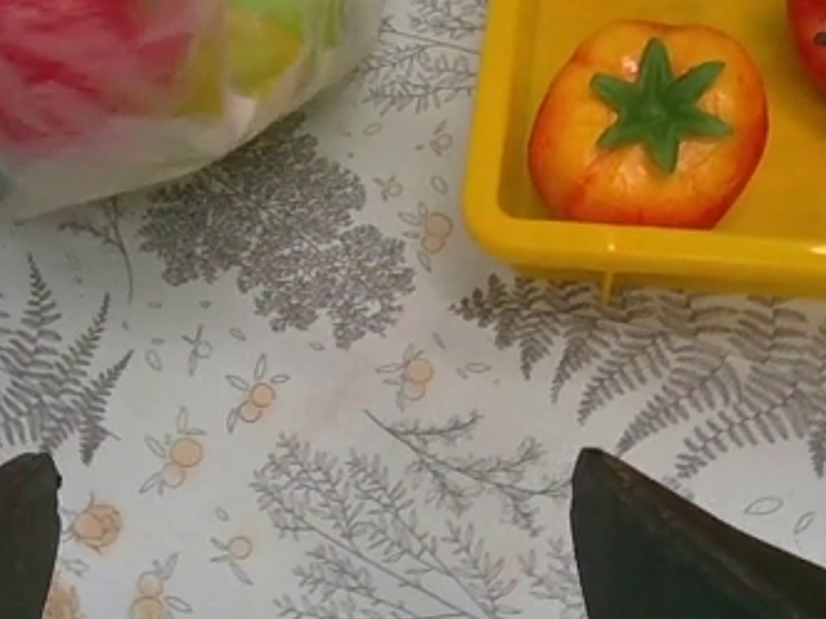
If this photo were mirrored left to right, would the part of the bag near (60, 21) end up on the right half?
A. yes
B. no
A
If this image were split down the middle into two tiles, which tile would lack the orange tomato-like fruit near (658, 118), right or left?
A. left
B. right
A
